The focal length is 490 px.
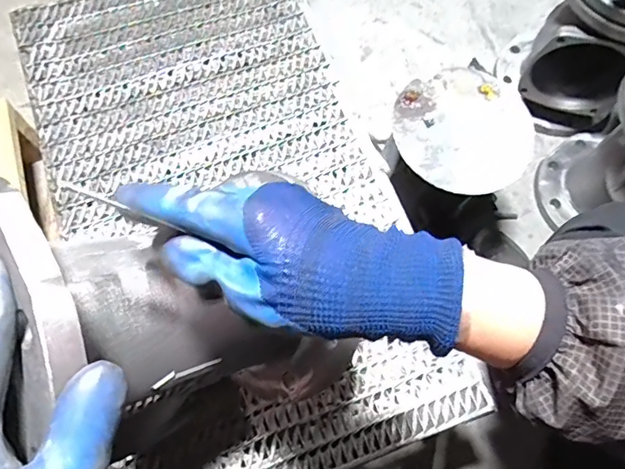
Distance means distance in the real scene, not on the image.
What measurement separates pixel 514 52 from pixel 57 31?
2.446 ft

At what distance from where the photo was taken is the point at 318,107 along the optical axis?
0.629 meters

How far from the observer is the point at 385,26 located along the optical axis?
36.22 inches

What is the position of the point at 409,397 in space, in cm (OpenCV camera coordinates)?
(10.3, 17.2, 51.7)

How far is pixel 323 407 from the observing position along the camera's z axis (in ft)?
1.678

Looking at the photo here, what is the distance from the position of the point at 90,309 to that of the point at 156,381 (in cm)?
6.8

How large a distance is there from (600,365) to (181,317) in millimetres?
236

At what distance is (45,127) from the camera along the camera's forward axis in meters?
0.606

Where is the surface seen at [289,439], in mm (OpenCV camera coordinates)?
(-24, 211, 501)

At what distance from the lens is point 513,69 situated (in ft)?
2.874

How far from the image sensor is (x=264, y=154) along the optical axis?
0.610 meters

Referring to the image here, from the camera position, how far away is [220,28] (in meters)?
0.662

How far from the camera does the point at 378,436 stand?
503mm

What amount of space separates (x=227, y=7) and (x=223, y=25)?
3.0 cm

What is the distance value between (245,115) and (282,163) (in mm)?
83

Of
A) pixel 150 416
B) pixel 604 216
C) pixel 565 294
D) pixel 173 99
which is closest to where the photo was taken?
pixel 565 294

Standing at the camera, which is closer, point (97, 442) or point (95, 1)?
point (97, 442)

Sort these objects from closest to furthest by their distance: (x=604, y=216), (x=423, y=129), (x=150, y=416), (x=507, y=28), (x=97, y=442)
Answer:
(x=97, y=442) < (x=604, y=216) < (x=150, y=416) < (x=423, y=129) < (x=507, y=28)

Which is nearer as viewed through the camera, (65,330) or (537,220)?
(65,330)

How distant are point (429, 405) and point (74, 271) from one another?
1.247 ft

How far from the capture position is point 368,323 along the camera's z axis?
0.224 m

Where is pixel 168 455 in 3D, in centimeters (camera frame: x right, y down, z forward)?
(-14.5, 22.3, 49.1)

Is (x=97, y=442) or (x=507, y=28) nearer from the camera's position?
(x=97, y=442)
